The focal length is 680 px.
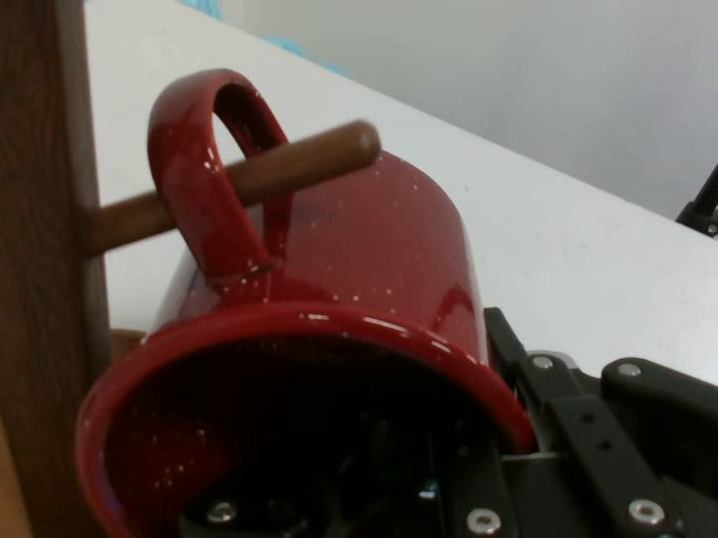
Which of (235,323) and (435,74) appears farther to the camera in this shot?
(435,74)

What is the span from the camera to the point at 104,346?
166 mm

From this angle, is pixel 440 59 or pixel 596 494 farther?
pixel 440 59

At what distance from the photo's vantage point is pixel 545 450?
0.125 meters

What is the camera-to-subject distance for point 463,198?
421 millimetres

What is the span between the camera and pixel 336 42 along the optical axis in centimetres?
87.2

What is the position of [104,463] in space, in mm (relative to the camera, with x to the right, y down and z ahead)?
(-50, 39, 135)

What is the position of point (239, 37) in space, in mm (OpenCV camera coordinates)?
(-87, -167, 494)

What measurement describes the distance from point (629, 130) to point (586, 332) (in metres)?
0.537

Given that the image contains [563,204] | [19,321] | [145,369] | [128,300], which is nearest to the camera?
[145,369]

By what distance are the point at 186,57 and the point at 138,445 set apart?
363 millimetres

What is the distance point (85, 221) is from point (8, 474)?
5.05 inches

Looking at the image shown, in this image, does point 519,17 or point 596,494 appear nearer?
point 596,494

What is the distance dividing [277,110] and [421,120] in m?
0.101

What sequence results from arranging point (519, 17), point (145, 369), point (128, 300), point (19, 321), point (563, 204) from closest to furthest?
point (145, 369)
point (19, 321)
point (128, 300)
point (563, 204)
point (519, 17)

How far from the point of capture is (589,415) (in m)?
0.118

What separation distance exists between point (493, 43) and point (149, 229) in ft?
2.433

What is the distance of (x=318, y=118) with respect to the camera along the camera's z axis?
449 millimetres

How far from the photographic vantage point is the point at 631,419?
0.459 feet

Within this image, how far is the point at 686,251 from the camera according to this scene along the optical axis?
43.0 cm

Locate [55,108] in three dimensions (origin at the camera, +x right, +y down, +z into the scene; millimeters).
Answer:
(-51, -27, 114)

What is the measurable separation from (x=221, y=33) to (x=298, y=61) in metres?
0.059

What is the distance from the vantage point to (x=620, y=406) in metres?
0.141
